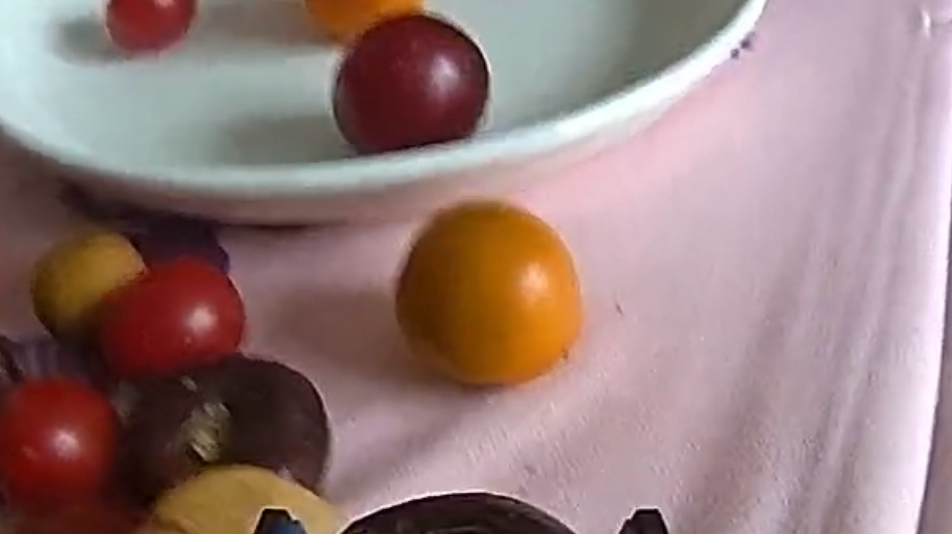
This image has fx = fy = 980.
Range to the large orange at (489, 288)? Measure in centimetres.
19 centimetres.
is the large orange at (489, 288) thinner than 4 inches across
yep
